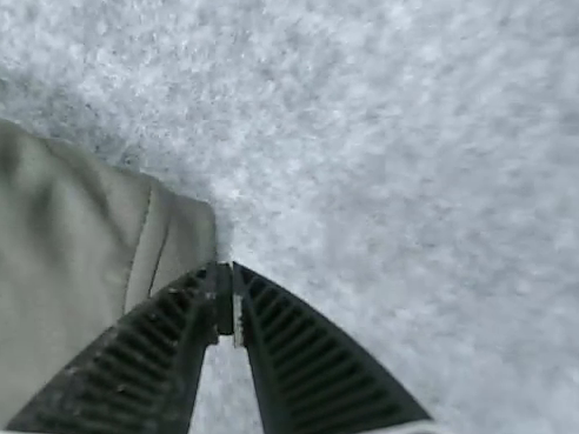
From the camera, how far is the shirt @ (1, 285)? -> 16 cm.
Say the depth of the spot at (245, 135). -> 16 cm.
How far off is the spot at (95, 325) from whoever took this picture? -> 16 cm.
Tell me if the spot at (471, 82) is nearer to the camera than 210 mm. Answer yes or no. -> Yes.
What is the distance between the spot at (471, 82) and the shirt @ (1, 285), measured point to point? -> 15 cm.
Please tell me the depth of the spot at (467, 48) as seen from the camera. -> 16 cm.
